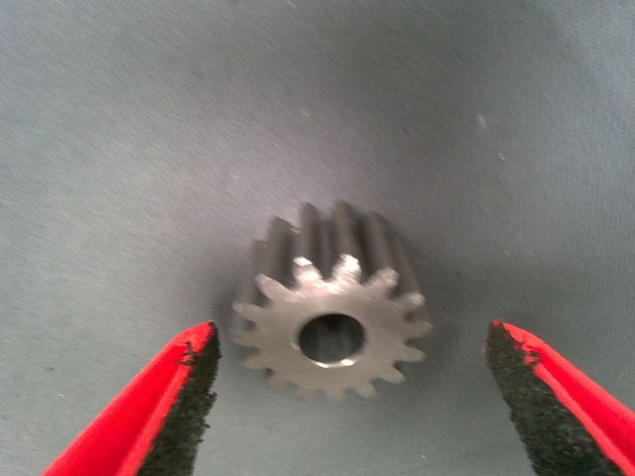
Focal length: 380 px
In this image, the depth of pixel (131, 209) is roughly four inches.
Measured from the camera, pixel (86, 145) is three inches away.
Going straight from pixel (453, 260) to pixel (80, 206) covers four inches.
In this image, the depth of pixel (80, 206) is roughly four inches.
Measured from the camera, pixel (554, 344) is five inches away.
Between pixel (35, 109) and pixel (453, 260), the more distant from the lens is pixel (453, 260).
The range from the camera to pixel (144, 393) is three inches.
